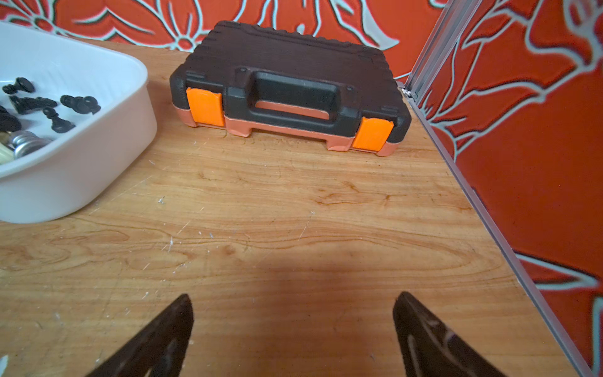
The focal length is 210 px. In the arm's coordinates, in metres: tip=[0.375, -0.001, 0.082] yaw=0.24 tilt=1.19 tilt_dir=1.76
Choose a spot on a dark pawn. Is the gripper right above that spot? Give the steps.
Dark pawn: pixel (61, 126)
Spot straight below the gripper: (282, 332)
Offset right in the image ≈ -0.244 m
Offset up in the image ≈ 0.165 m
Image right, in the arm's axes = (cos(yaw), sin(yaw)) = (cos(0.24), sin(0.24)) = (0.971, 0.238)
Image up, in the arm's axes = (-sin(yaw), cos(yaw)) = (-0.238, 0.971)
Move = offset right · image right + offset up · image up = -0.244 · (0.971, 0.238) + 0.165 · (-0.238, 0.971) = (-0.276, 0.102) m
New position = tip + move = (0.375, -0.001) + (-0.276, 0.102) = (0.099, 0.101) m
Distance to move = √((-0.276)² + 0.102²) = 0.294 m
Lined up (within 0.02 m)? 0.294 ≥ 0.02, so no
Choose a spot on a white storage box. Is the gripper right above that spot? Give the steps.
White storage box: pixel (55, 179)
Spot straight below the gripper: (282, 332)
Offset right in the image ≈ -0.166 m
Offset up in the image ≈ 0.072 m
Image right, in the arm's axes = (cos(yaw), sin(yaw)) = (cos(0.24), sin(0.24)) = (0.971, 0.238)
Image up, in the arm's axes = (-sin(yaw), cos(yaw)) = (-0.238, 0.971)
Move = offset right · image right + offset up · image up = -0.166 · (0.971, 0.238) + 0.072 · (-0.238, 0.971) = (-0.178, 0.030) m
New position = tip + move = (0.375, -0.001) + (-0.178, 0.030) = (0.197, 0.029) m
Distance to move = √((-0.178)² + 0.030²) = 0.181 m
Lined up (within 0.02 m)? 0.181 ≥ 0.02, so no
